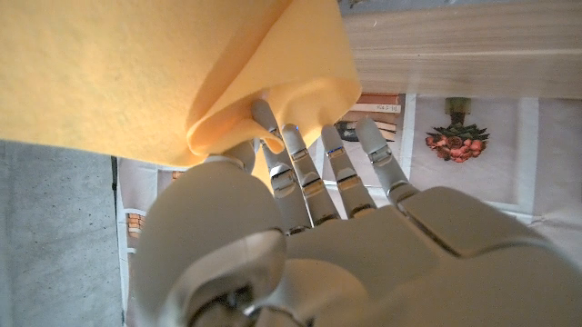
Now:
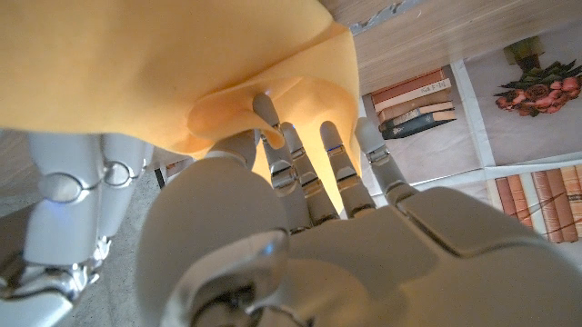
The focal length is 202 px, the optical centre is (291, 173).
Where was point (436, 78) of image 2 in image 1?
[392, 101]
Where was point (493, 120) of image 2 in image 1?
[418, 152]
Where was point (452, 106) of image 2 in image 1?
[395, 130]
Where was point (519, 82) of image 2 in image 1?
[446, 130]
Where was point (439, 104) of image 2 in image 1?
[386, 123]
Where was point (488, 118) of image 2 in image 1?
[416, 150]
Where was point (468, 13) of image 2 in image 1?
[413, 44]
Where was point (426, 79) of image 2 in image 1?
[384, 98]
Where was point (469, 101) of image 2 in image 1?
[408, 131]
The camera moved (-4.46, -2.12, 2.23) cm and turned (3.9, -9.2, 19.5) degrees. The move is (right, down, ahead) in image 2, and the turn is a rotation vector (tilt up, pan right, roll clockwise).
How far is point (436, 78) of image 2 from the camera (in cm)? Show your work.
Match in image 1: (392, 101)
Lens distortion: small, but non-square pixels can throw off triangulation
Estimated depth ≈ 34.4 cm
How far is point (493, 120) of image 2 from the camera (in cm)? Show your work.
Match in image 1: (418, 152)
Lens distortion: small
With the camera's turn undone = (418, 152) rotated by (-3.9, 9.2, -19.5) degrees = (452, 113)
Parallax in x = 452 - 493 = -41 px
Pixels from centre = 452 - 291 = 161 px
Depth = (focal length × move right - pixels from centre × move ahead) / parallax = (202 × (-4.46) - 161 × 2.23) / (-41) = (-900.92 - 359.03) / (-41) = -1259.95 / (-41) = 30.7 cm
